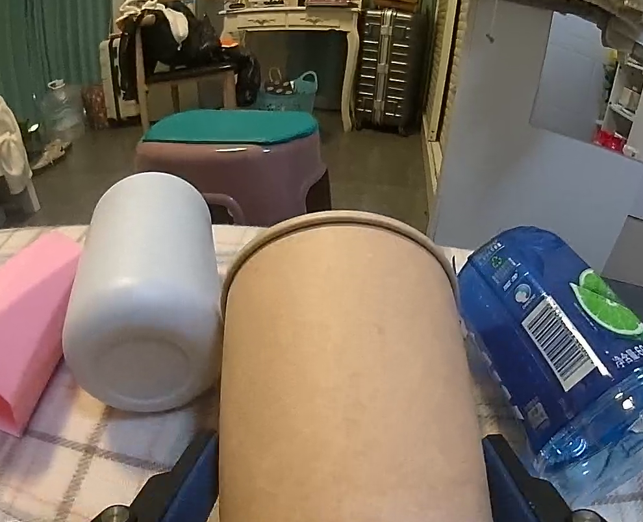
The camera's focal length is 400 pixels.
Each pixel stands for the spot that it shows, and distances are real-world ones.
Question: Kindly provide the distance between the spot at column 332, row 503 and the spot at column 458, row 464.
Answer: 3.0 centimetres

Question: Distance, the spot at column 373, row 121 to the spot at column 54, row 276?
A. 131.9 centimetres
B. 212.3 centimetres
Answer: B

Question: Compute the norm of the vector from the spot at column 346, row 247 to the spot at column 474, row 413.
A. 3.7 centimetres
B. 5.7 centimetres
C. 8.7 centimetres
Answer: B

Question: depth from camera for the spot at column 476, row 7
A. 300.5 centimetres
B. 151.2 centimetres
C. 38.3 centimetres
D. 76.1 centimetres
Answer: D

Question: Estimate depth: the spot at column 458, row 464.
A. 31.2 centimetres
B. 7.5 centimetres
C. 15.3 centimetres
D. 63.6 centimetres
Answer: B

Question: Please tell me whether the spot at column 474, row 413 or the spot at column 54, row 276 is farther from the camera.
A. the spot at column 54, row 276
B. the spot at column 474, row 413
Answer: A

Question: At what distance from the camera does the spot at column 373, row 121 appear?
A. 425.9 centimetres
B. 210.0 centimetres
Answer: B

Question: Is the camera closer to the spot at column 346, row 247 than to the spot at column 332, row 503?
A. No
B. Yes
Answer: A

